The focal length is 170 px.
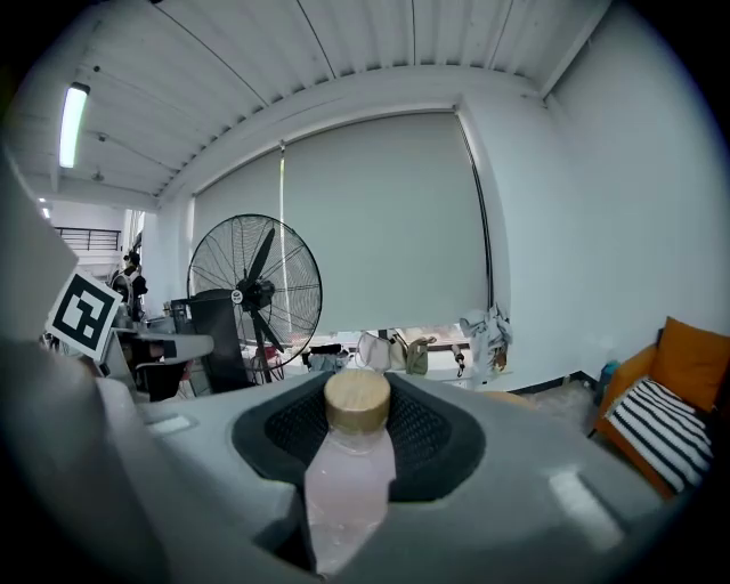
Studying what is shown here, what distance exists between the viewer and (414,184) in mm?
1206

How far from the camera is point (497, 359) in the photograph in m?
0.94

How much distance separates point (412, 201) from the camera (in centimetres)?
122.8

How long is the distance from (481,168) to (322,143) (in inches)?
54.87

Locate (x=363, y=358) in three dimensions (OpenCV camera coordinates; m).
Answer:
(0.014, 0.527, 1.265)

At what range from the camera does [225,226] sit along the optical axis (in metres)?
0.68

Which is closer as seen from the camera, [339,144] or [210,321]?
[210,321]

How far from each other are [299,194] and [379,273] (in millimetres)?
1009

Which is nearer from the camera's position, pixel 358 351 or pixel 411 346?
pixel 411 346

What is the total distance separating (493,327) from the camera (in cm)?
92.3

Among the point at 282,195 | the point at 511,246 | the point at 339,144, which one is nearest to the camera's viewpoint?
the point at 511,246

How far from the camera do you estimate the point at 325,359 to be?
4.091 ft

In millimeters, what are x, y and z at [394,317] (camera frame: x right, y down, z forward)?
(260, 222, 1350)

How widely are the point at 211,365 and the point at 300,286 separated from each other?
106.6 cm

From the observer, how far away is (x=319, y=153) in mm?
1311

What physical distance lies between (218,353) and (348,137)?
212.6 centimetres

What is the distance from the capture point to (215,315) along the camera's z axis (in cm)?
109.5
